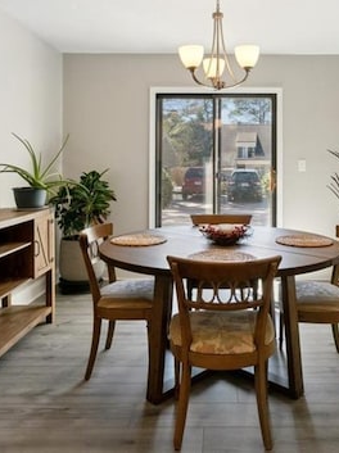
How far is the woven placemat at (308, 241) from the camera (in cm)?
250.4
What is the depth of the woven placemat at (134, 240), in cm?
254.4
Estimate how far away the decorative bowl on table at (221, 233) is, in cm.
243.8
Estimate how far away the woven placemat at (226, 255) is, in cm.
210.6
